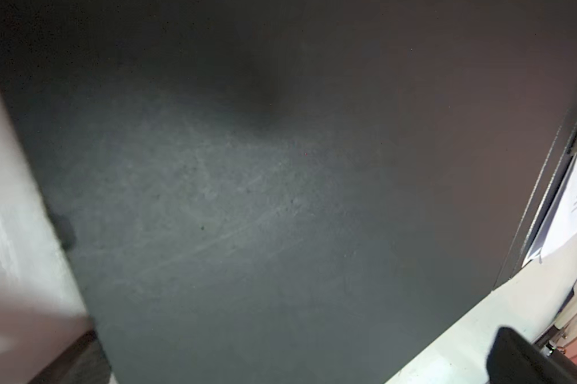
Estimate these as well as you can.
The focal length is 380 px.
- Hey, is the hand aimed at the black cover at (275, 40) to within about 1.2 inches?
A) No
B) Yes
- A) No
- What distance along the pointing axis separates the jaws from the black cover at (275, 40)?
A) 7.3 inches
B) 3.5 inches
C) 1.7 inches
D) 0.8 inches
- D) 0.8 inches
